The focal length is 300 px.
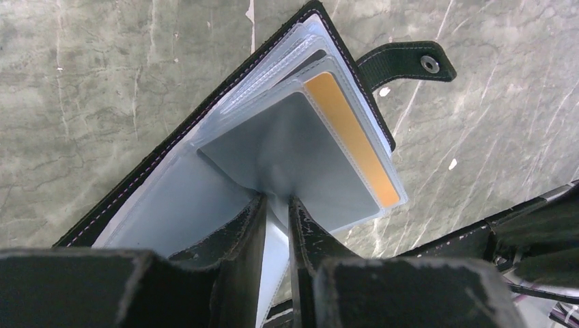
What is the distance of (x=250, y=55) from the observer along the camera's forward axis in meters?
0.131

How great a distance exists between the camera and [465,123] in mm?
228

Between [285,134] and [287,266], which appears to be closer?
[285,134]

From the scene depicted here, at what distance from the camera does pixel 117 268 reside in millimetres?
33

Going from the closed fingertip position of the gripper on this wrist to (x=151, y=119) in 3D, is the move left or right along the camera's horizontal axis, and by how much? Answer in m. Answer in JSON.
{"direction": "left", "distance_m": 0.051}

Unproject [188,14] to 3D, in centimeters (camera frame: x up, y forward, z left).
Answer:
(5.9, 11.5, 3.9)

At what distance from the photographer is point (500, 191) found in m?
0.297

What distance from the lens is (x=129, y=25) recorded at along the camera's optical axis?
0.350 feet

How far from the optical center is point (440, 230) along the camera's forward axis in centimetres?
26.3

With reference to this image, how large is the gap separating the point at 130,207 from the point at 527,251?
425 millimetres

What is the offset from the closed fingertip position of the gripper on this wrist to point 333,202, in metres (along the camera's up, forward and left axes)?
(-0.001, 0.002, -0.029)

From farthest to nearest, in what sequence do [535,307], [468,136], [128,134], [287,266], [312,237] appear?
[535,307], [468,136], [287,266], [128,134], [312,237]

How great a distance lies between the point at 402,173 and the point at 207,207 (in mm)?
143

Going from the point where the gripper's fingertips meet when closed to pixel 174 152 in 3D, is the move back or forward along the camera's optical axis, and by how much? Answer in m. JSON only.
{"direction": "back", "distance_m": 0.028}

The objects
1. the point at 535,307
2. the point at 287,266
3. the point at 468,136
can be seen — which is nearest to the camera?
the point at 287,266

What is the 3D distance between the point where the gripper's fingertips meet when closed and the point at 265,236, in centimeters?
2.1

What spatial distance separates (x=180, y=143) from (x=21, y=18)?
63mm

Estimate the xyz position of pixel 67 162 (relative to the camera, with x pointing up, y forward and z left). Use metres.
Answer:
(0.001, 0.111, 0.084)

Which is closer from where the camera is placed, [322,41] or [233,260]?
[233,260]

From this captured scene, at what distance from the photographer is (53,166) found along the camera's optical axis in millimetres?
110

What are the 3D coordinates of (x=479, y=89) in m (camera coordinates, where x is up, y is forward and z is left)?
(0.058, 0.223, -0.146)

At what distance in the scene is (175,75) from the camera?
0.120m

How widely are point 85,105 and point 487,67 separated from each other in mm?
256

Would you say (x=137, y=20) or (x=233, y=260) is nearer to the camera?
(x=233, y=260)

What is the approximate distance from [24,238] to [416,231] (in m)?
0.248

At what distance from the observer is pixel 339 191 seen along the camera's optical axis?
14.5 centimetres

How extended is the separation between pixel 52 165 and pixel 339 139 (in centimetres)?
11.1
